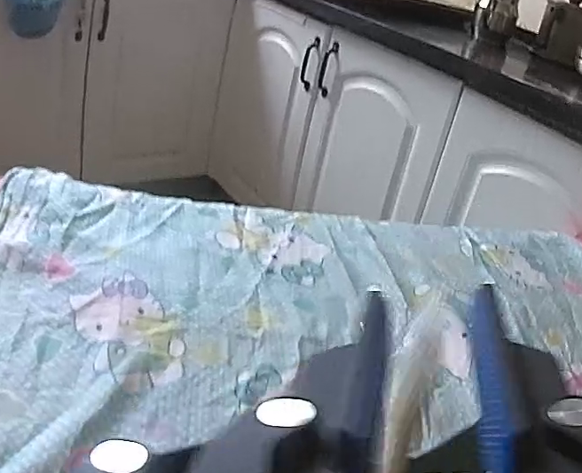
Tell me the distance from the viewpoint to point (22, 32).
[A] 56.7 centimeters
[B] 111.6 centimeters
[B] 111.6 centimeters
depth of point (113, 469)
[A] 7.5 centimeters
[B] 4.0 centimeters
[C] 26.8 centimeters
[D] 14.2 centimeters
[A] 7.5 centimeters
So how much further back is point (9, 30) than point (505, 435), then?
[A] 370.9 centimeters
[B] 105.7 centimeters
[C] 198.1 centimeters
[B] 105.7 centimeters
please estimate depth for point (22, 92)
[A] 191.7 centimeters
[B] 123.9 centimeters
[B] 123.9 centimeters
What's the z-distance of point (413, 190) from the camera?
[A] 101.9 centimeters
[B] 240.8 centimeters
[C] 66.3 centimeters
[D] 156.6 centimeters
[A] 101.9 centimeters
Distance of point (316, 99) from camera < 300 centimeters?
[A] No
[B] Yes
[B] Yes
